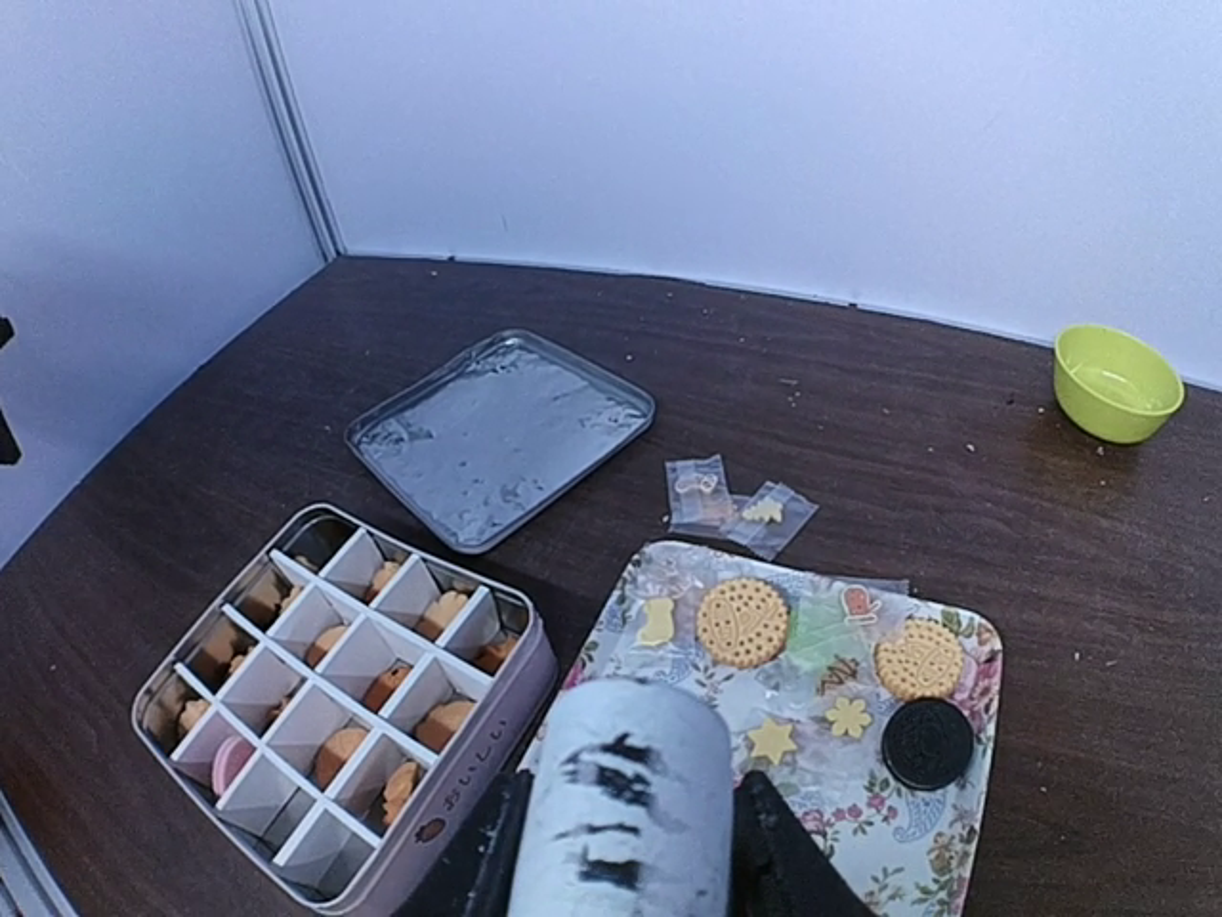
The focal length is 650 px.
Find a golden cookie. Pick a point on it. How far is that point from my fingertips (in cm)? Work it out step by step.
Where the fingertips would meet: at (630, 800), depth: about 9.2 cm
Golden cookie: at (745, 612), depth: about 32.3 cm
Ahead = object depth - fingertip depth = 32.3 - 9.2 = 23.1 cm
Right of the fingertips: about 6.3 cm
Down from the fingertips: about 2.7 cm
Distance = sqrt(ahead^2 + right^2 + down^2) = sqrt(23.1^2 + 6.3^2 + 2.7^2) = 24.1 cm
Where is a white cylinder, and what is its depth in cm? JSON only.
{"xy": [631, 816], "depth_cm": 6.0}
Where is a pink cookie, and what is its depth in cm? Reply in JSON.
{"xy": [235, 749], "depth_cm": 26.4}
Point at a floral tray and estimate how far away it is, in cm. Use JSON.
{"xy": [902, 845], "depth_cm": 23.8}
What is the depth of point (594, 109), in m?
0.562
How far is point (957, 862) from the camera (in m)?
0.220
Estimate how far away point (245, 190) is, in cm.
68.5
